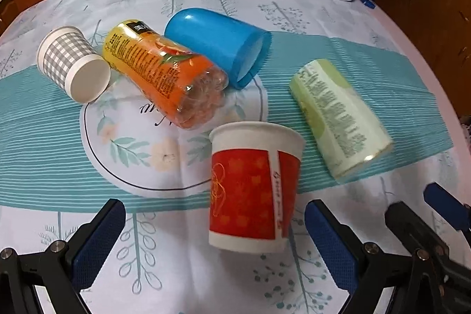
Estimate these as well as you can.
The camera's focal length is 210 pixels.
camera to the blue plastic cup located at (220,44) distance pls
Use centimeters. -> I'd estimate 18.1 cm.
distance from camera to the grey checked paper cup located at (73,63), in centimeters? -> 16.4 cm from the camera.
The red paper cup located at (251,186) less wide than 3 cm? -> no
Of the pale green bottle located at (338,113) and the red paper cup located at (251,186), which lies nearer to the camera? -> Closer: the red paper cup
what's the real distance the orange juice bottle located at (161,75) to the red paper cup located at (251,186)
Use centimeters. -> Roughly 10.6 cm in a straight line.
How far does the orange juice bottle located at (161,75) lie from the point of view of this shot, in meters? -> Its depth is about 0.157 m.
